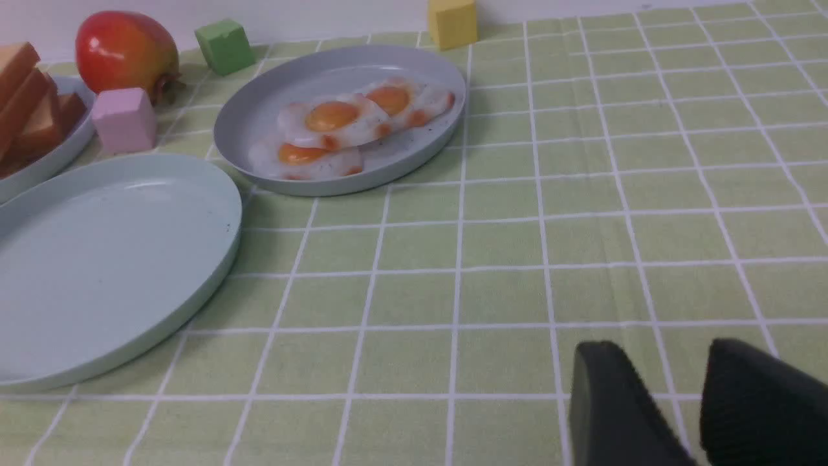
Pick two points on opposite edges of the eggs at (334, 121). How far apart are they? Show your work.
Physical size ≈ 7.3 cm
Endpoints: (281, 133), (384, 111)
Apparent size = √((384 − 281)² + (133 − 111)²) = 105 px
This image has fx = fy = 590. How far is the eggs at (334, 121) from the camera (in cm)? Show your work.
Distance from the camera = focal length × physical size / apparent size = 590 × 7.3 / 105 = 41.0 cm
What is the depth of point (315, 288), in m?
0.325
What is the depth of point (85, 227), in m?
0.388
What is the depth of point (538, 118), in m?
0.418
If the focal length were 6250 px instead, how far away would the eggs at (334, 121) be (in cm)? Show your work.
Distance from the camera = focal length × physical size / apparent size = 6250 × 7.3 / 105 = 434.5 cm
